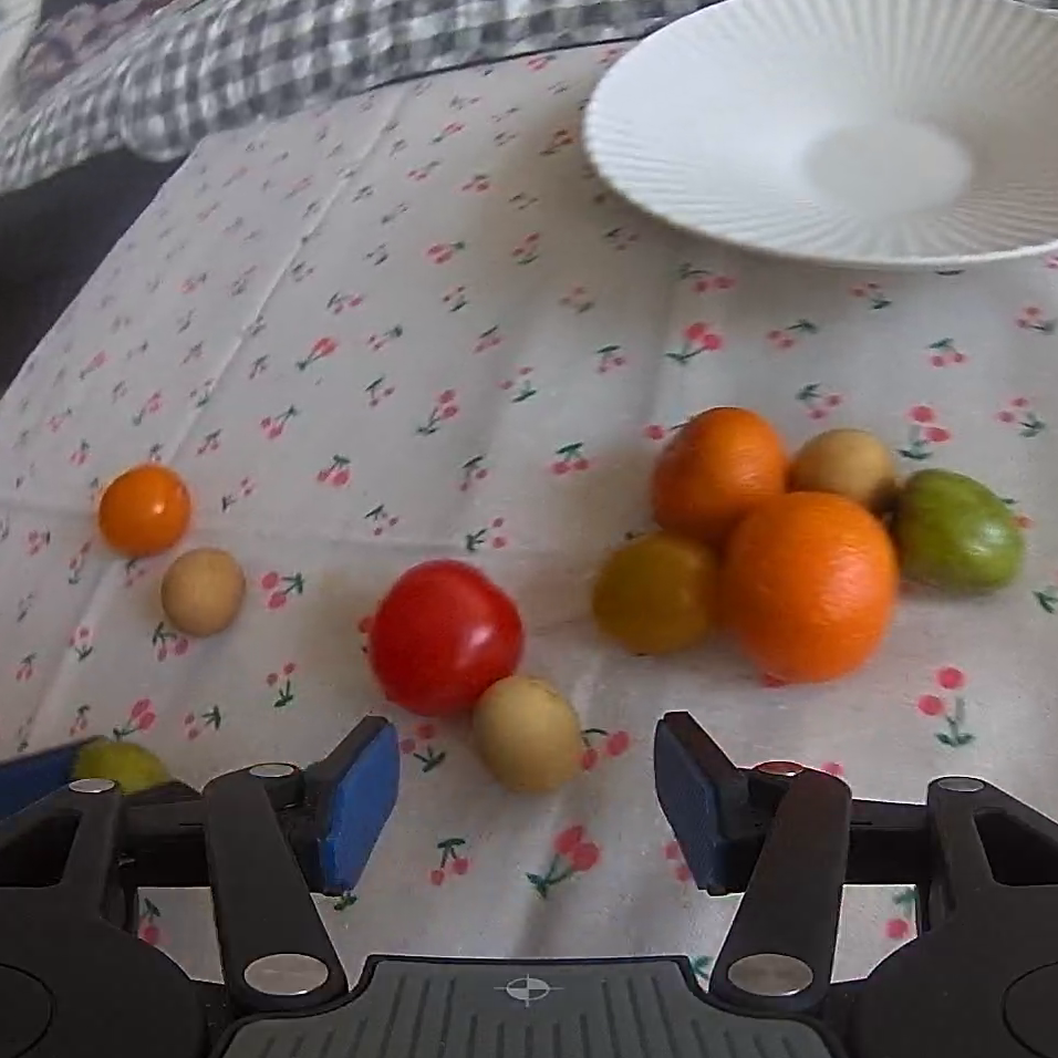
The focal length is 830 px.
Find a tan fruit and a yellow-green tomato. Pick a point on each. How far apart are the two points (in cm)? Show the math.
Tan fruit: pixel (527, 730), depth ≈ 17.9 cm
Yellow-green tomato: pixel (657, 590), depth ≈ 18.6 cm
Gap in the image plane ≈ 4.2 cm
Depth gap = 18.6 - 17.9 = 0.7 cm
Distance = √(gap in the image plane² + depth gap²) = √(4.2² + 0.7²) = 4.3 cm
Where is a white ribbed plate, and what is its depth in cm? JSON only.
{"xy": [751, 92], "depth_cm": 29.1}
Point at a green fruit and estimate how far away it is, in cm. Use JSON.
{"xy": [962, 529], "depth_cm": 16.6}
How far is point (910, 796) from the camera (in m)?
0.157
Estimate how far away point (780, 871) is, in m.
0.073
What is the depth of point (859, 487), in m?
0.183
